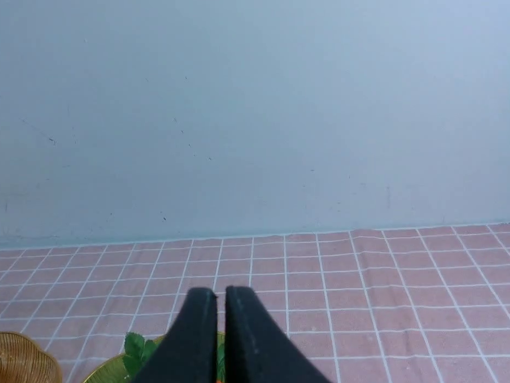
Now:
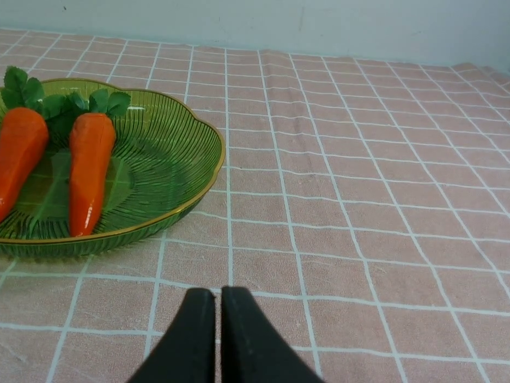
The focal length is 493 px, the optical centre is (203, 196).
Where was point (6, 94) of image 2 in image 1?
[127, 360]
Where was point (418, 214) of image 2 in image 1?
out of view
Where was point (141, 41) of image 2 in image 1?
[235, 238]
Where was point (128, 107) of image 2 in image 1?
hidden
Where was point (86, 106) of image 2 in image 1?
hidden
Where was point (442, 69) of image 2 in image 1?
out of view
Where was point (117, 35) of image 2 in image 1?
[213, 234]
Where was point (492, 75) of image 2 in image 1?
out of view
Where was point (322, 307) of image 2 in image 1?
out of view
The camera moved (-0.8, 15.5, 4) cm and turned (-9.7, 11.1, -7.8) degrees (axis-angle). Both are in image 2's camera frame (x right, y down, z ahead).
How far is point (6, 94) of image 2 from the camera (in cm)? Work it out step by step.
Match in image 1: (127, 360)
Lens distortion: small
With the camera's turn undone = (127, 360) rotated by (9.7, -11.1, 7.8) degrees = (13, 259)
Shift in y = 259 - 94 = 165 px
Pixels from centre = 259 - 196 = 63 px
Depth = (focal length * move down - pixels from centre * move ahead) / shift = (493 * 15.5 - 63 * 4) / 165 = (7641.5 - 252) / 165 = 7389.5 / 165 = 44.8 cm
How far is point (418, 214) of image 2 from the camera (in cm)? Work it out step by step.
Match in image 1: out of view, so can't triangulate
Estimated depth ~ 41.2 cm
